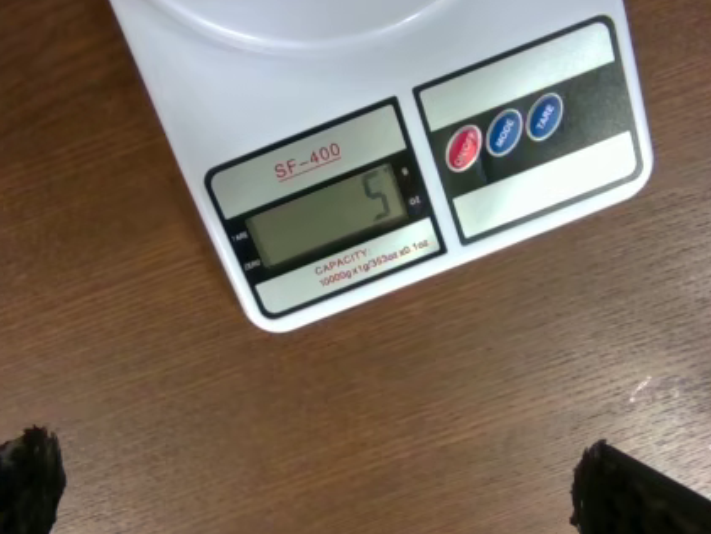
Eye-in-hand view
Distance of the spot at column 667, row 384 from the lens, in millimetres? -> 224 mm.
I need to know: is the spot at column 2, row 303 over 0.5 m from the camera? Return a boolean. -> False
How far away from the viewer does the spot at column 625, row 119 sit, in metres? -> 0.190 m.
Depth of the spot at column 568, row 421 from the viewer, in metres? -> 0.223 m.
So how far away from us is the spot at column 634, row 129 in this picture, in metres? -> 0.191 m.
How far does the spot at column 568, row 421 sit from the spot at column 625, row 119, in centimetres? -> 11.7 cm.
